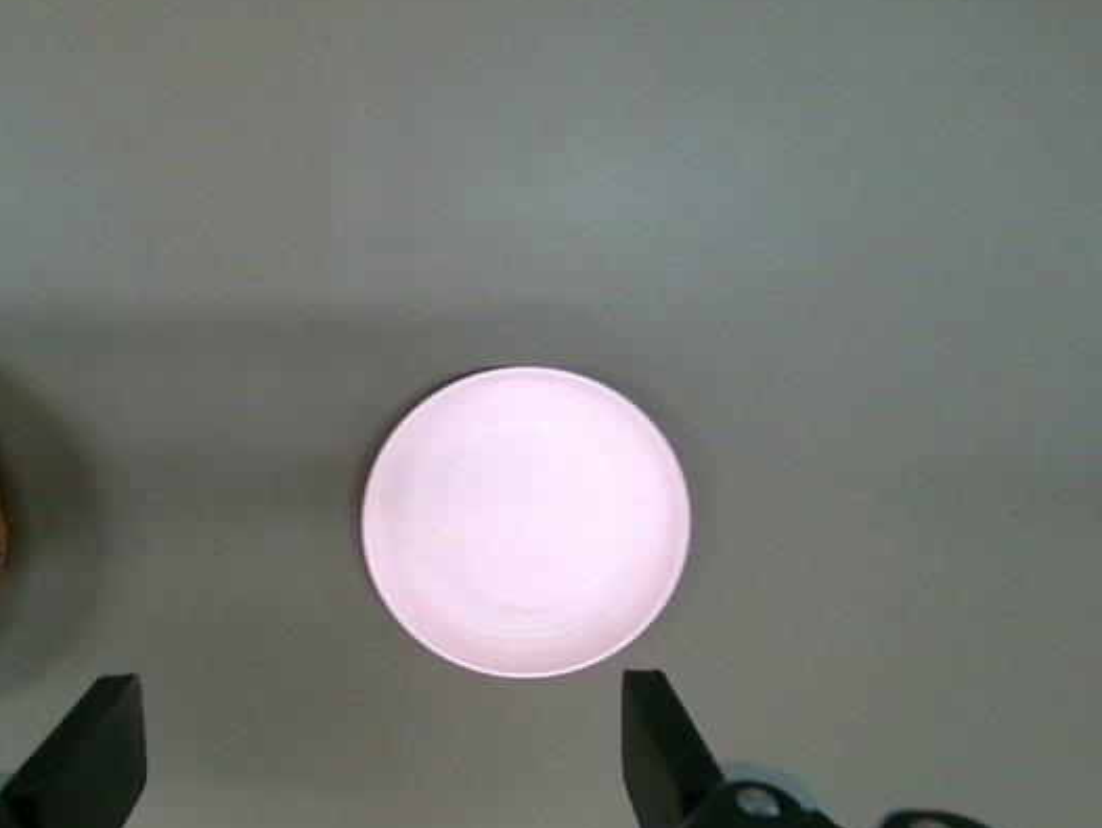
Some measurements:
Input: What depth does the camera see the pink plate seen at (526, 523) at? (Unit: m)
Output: 0.515 metres
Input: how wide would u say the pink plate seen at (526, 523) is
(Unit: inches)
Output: 7.9 inches
